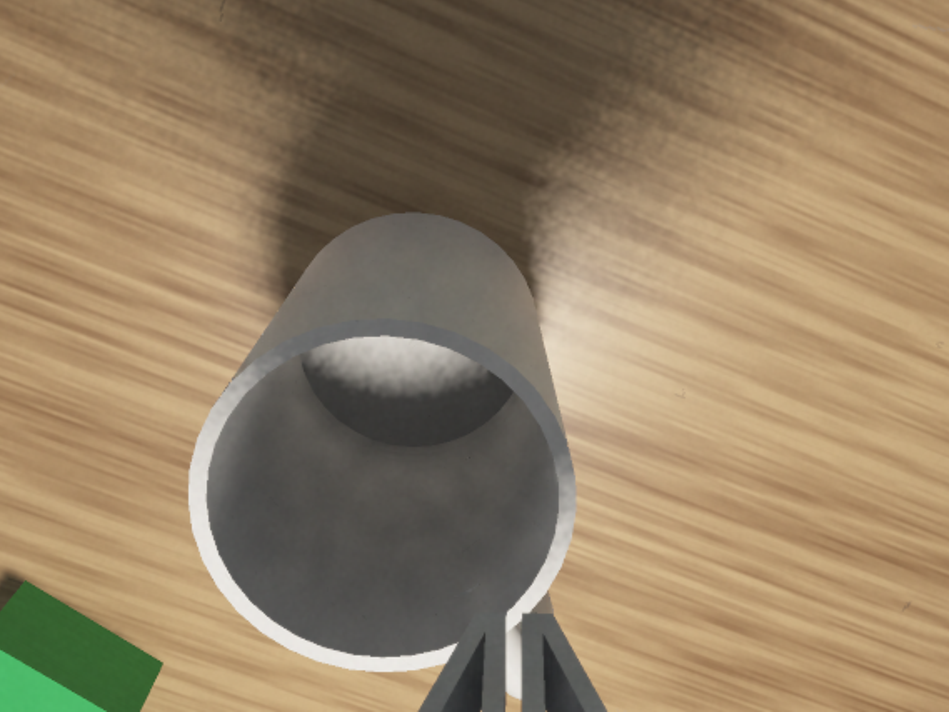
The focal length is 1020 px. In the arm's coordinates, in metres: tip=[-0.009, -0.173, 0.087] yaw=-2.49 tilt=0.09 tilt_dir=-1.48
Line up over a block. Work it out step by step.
Block: pixel (49, 664)
Spot straight below the gripper: (491, 346)
Gap right in the picture ≈ -0.116 m
Gap up in the picture ≈ -0.079 m
Picture right, in the arm's axes = (cos(yaw), sin(yaw)) = (cos(-2.49), sin(-2.49)) = (-0.795, -0.606)
Picture up, in the arm's axes = (-sin(yaw), cos(yaw)) = (0.606, -0.795)
Move = gap right × picture right + gap up × picture up = -0.116 × (-0.795, -0.606) + (-0.079) × (0.606, -0.795) = (0.044, 0.133) m
New position = tip + move = (-0.009, -0.173) + (0.044, 0.133) = (0.035, -0.040) m
Distance to move = √(0.044² + 0.133²) = 0.140 m
Lined up to begin with (within 0.02 m)? 0.140 ≥ 0.02, so no
